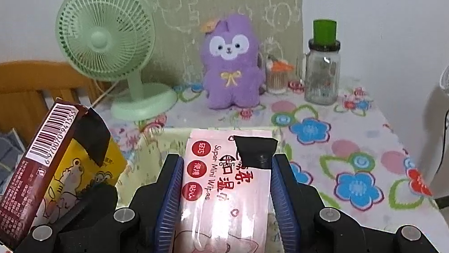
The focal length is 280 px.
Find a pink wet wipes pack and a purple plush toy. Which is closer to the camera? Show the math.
Pink wet wipes pack: at (222, 216), depth ~ 10.3 cm
Purple plush toy: at (230, 67), depth ~ 60.9 cm
Comparison: 10.3 < 60.9
Answer: pink wet wipes pack
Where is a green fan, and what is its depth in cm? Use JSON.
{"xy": [106, 45], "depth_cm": 49.1}
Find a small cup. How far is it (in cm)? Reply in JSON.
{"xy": [279, 77], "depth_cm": 65.0}
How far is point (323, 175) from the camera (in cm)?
40.9
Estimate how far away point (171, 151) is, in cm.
40.4
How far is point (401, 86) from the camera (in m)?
0.71
